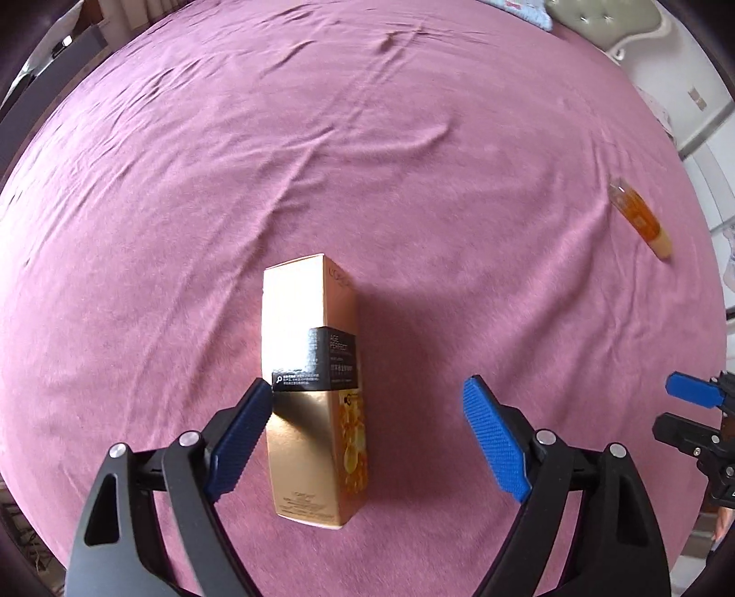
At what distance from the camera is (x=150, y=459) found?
2.25 inches

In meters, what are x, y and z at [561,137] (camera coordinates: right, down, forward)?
(0.231, -0.205, 0.234)

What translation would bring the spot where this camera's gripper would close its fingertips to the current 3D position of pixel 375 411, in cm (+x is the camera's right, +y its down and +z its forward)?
(0.4, 2.2, 1.7)

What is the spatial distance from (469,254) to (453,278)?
22 millimetres

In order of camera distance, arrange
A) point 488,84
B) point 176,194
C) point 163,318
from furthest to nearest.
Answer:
1. point 488,84
2. point 176,194
3. point 163,318

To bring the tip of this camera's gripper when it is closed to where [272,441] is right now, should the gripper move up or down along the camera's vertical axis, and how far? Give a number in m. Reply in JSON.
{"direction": "down", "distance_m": 0.026}

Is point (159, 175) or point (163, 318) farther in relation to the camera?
point (159, 175)

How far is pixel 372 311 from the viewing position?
16.1 cm

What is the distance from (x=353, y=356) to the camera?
0.464 feet

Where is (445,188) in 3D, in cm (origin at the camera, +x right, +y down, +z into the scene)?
(5.6, -8.8, 19.0)

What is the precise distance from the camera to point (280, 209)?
0.567 feet

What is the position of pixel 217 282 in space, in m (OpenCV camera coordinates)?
(-0.094, -0.015, 0.157)

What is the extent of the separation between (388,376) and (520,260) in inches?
4.93

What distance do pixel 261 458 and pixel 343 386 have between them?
0.230 feet

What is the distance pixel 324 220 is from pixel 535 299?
15.4cm

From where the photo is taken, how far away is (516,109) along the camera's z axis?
0.772ft

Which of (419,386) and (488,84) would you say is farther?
(488,84)

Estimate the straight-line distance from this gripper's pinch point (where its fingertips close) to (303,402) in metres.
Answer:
0.033

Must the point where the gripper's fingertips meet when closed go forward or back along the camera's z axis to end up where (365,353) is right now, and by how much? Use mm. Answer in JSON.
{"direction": "forward", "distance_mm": 24}

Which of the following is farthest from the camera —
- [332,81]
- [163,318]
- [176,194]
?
[332,81]

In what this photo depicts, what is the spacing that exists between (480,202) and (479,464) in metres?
0.181

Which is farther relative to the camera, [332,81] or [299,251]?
[332,81]

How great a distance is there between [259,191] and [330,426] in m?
0.159

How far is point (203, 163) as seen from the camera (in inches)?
7.06

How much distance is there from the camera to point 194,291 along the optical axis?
0.154 m

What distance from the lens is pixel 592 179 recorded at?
22.2 centimetres

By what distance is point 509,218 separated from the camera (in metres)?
0.189
